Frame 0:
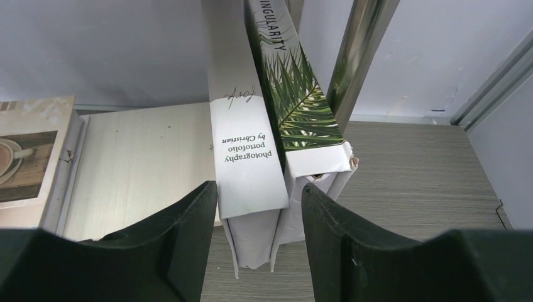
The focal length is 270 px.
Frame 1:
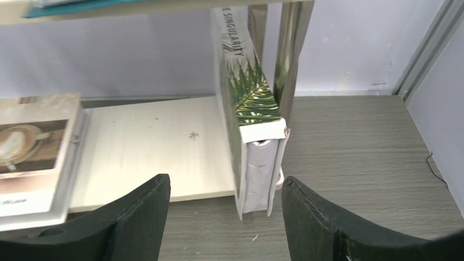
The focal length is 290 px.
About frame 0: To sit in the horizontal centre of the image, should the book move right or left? right
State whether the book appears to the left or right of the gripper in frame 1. left
